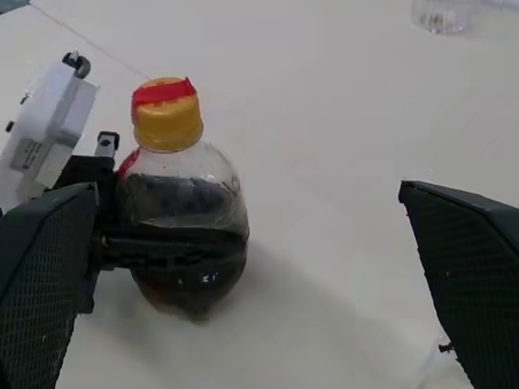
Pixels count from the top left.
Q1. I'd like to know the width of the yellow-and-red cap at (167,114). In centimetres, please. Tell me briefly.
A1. In reality, the yellow-and-red cap at (167,114) is 3.0 cm wide.

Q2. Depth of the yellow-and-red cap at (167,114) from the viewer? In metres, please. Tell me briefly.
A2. The depth of the yellow-and-red cap at (167,114) is 0.194 m.

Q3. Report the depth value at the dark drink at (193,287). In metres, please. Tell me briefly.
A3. The estimated depth of the dark drink at (193,287) from the camera is 0.239 m.

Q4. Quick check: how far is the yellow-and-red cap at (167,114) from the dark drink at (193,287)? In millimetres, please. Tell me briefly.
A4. Between the yellow-and-red cap at (167,114) and the dark drink at (193,287), the distance is 99 mm.

